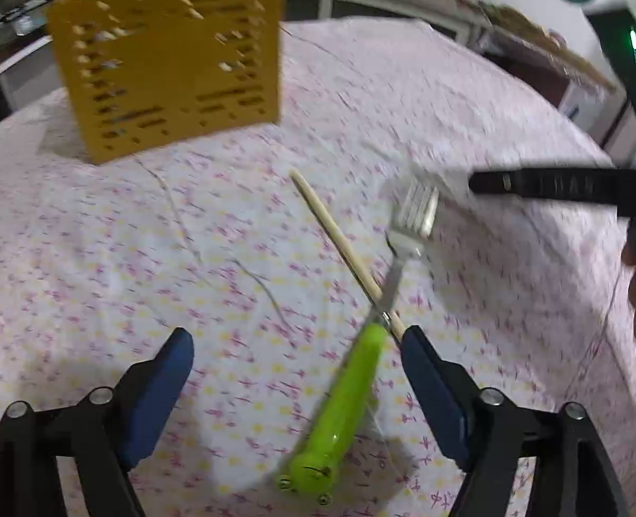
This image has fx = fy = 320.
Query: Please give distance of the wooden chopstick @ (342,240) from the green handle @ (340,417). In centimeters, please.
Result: 9.4
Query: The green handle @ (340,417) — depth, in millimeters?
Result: 116
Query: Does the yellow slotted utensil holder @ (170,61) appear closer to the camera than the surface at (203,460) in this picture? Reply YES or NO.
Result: NO
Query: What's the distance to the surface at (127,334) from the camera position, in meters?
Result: 0.133
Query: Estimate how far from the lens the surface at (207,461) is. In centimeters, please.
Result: 10.8
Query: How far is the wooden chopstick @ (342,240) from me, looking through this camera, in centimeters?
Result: 17.6
